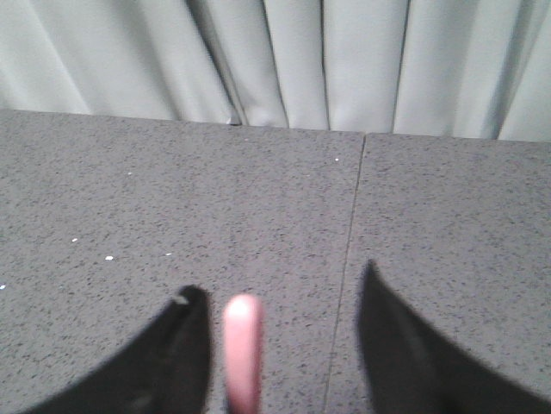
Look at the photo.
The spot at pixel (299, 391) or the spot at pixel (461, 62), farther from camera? The spot at pixel (461, 62) lies farther out.
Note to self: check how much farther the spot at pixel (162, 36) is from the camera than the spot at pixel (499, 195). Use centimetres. That's about 8.1 cm.
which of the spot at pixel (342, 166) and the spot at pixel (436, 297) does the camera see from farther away The spot at pixel (342, 166), I'd say.
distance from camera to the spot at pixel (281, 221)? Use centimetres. 39.2 cm.
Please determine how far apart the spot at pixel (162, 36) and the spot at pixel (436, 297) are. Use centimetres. Close to 38.3 cm.
